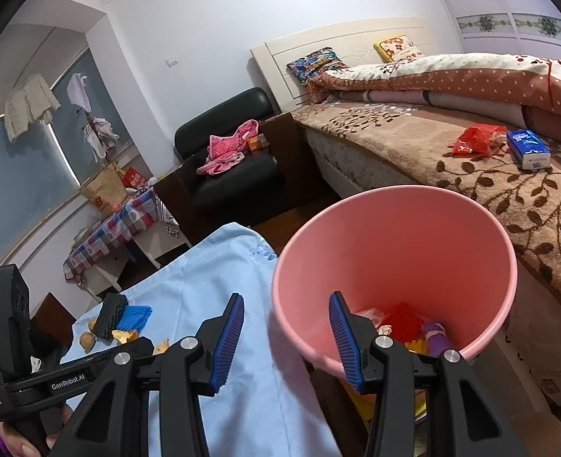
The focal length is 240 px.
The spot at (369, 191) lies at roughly 27 cm from the camera.
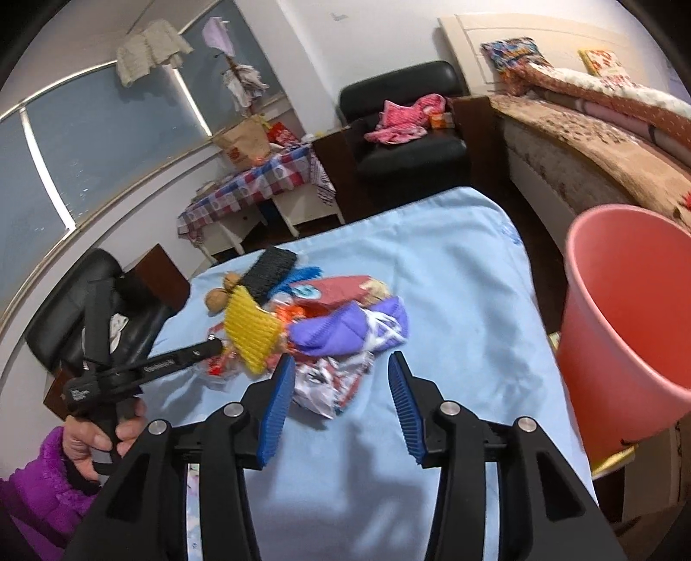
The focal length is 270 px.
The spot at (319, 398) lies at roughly 16 cm from the camera.
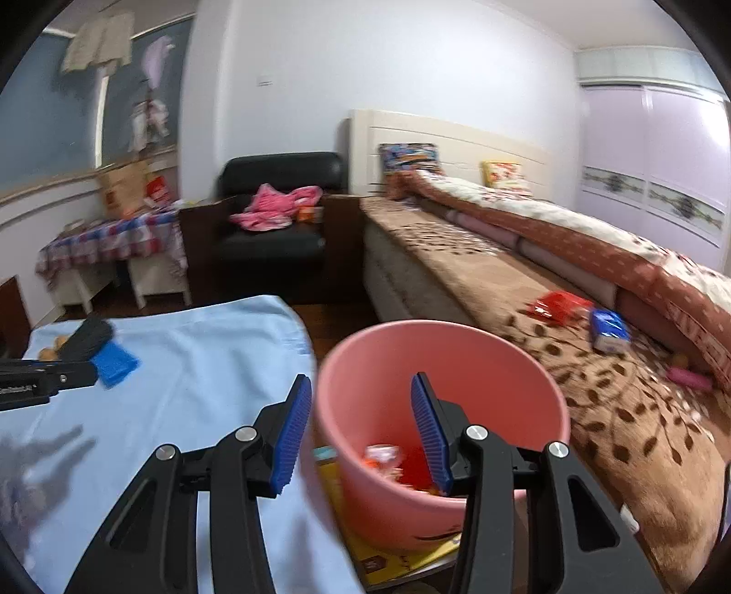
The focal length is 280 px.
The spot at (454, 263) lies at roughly 60 cm from the camera.
